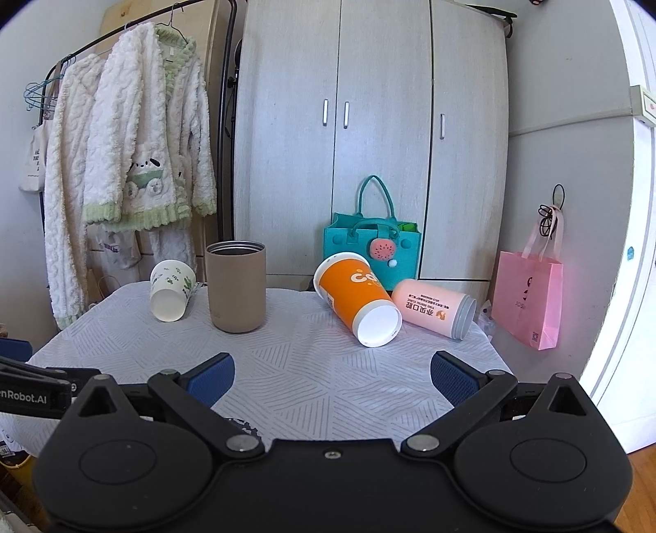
The distance separating the tan metal tumbler near (236, 286) and the pink cup near (435, 308) is roughly 251 millimetres.
Relative to the camera, the pink cup near (435, 308) sits at a depth of 381 millimetres.
The range from the camera to the tan metal tumbler is 350 millimetres.
Out of the teal felt bag near (371, 242) and the orange cup near (356, 298), closest to the camera is the orange cup.
Looking at the pink gift bag near (527, 299) and the wardrobe, what sits nearer the lens is the pink gift bag.
The orange cup near (356, 298) is roughly 69 millimetres across.
